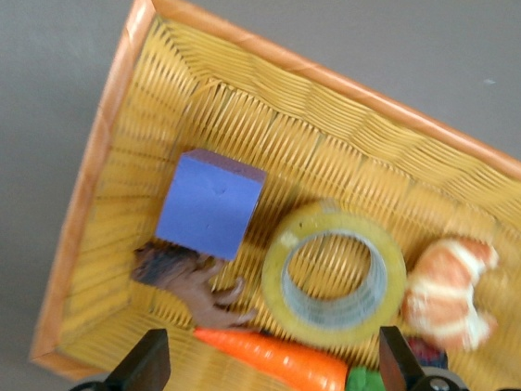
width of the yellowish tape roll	0.11 meters
